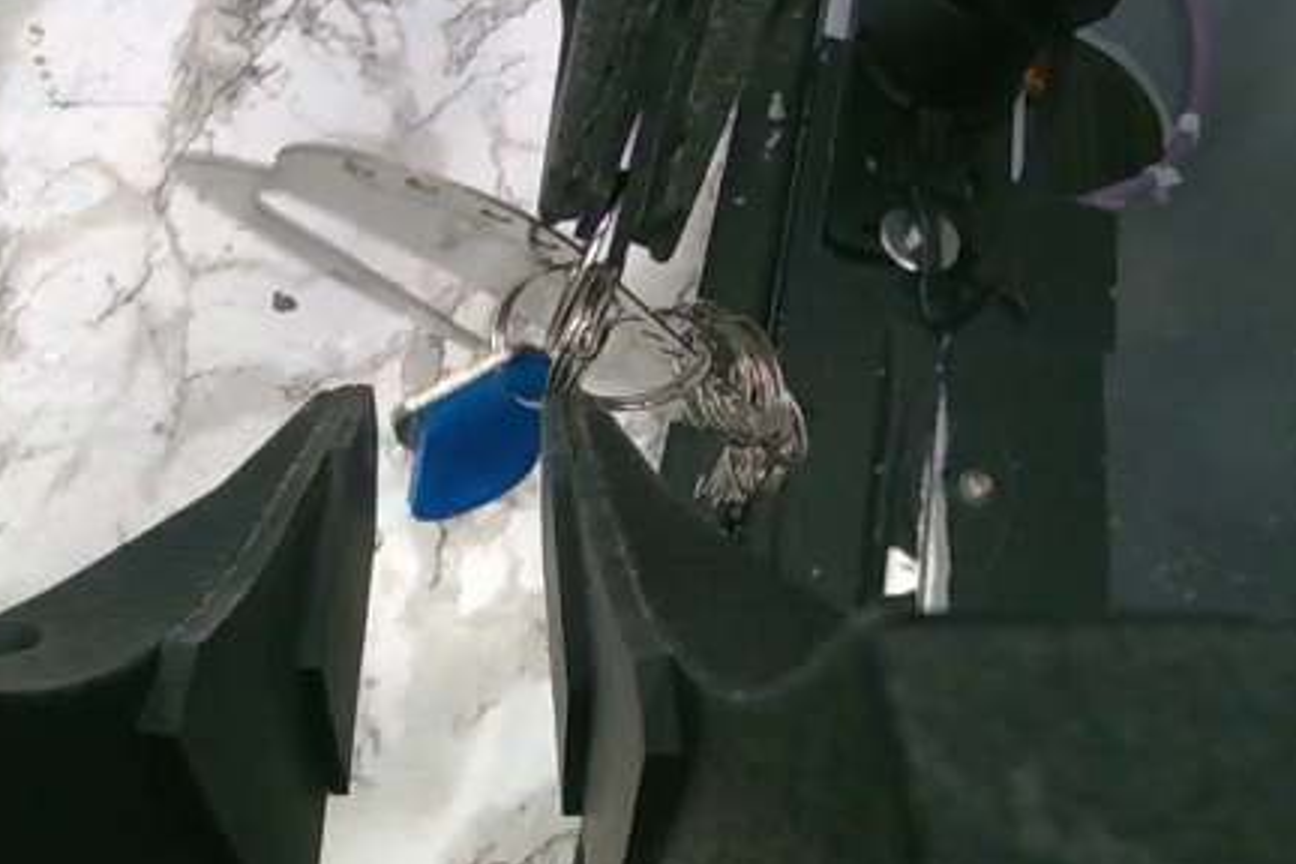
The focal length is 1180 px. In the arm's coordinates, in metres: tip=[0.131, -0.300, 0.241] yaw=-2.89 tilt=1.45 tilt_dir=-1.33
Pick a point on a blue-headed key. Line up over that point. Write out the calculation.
Blue-headed key: at (472, 439)
Where the gripper would land: (448, 492)
Offset right in the picture ~ 0.004 m
Offset up in the picture ~ 0.006 m
Picture right, in the arm's axes = (cos(yaw), sin(yaw)) = (cos(-2.89), sin(-2.89)) = (-0.969, -0.249)
Picture up, in the arm's axes = (-sin(yaw), cos(yaw)) = (0.249, -0.969)
Move = offset right * picture right + offset up * picture up = 0.004 * (-0.969, -0.249) + 0.006 * (0.249, -0.969) = (-0.002, -0.007) m
New position = tip + move = (0.131, -0.300) + (-0.002, -0.007) = (0.129, -0.307) m
Distance to move = sqrt((-0.002)**2 + (-0.007)**2) = 0.007 m
Lined up before moving (within 0.02 m)? 0.007 < 0.02, so yes
